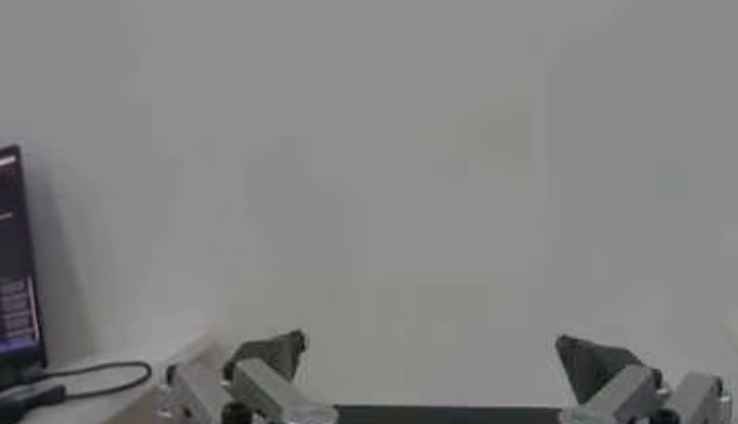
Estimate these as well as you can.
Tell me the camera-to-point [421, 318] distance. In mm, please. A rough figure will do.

around 670 millimeters

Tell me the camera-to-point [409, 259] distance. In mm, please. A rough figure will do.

around 664 millimeters

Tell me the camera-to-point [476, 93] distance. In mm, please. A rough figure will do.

around 631 millimeters

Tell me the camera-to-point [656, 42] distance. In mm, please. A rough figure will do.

around 587 millimeters

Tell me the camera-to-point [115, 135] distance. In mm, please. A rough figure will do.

around 721 millimeters

